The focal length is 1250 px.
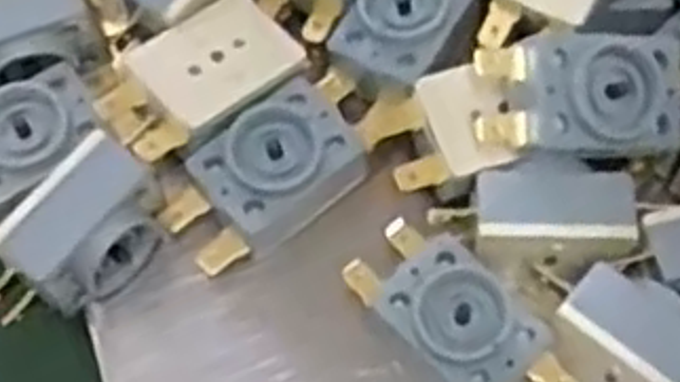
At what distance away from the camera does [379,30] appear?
12.34 inches

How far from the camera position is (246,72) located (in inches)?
12.02

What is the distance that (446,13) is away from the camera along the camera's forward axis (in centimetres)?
31.1

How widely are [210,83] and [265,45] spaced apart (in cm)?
1.7

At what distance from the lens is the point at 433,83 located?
0.989 ft

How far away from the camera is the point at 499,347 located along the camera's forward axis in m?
0.276

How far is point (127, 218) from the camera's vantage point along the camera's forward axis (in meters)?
0.290

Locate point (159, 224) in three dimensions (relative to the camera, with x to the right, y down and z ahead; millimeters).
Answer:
(-44, 8, 305)

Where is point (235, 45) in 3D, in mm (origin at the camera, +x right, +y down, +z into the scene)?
(-25, -35, 308)

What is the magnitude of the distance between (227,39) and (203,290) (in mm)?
62

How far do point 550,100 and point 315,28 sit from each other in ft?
0.231

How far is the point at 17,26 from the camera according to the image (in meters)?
0.312

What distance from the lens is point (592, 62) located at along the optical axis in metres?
0.279

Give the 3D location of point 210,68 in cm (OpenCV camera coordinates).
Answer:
(-3.1, -2.9, 30.4)

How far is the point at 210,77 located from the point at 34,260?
60 mm

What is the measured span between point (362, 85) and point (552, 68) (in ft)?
0.182

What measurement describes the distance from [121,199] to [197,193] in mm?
21

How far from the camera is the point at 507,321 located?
27.7 centimetres
